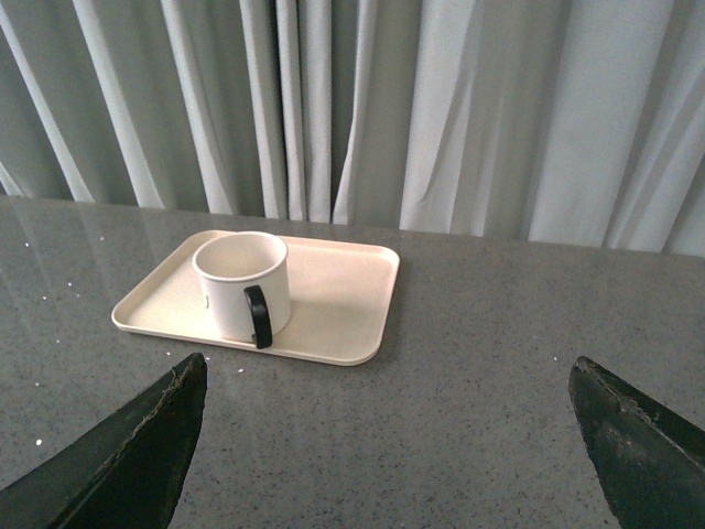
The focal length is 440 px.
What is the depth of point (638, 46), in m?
0.47
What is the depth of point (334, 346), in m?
0.45
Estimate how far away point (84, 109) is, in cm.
71.8
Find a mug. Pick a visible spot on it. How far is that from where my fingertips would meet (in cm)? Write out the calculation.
Where the fingertips would meet: at (387, 368), depth: about 10.0 cm
Mug: at (240, 267), depth: about 49.3 cm
Forward = object depth - fingertip depth = 49.3 - 10.0 = 39.3 cm
Right of the fingertips: about -13.4 cm
Down from the fingertips: about -2.5 cm
Straight-line distance = sqrt(forward^2 + right^2 + down^2) = sqrt(39.3^2 + (-13.4)^2 + (-2.5)^2) = 41.6 cm
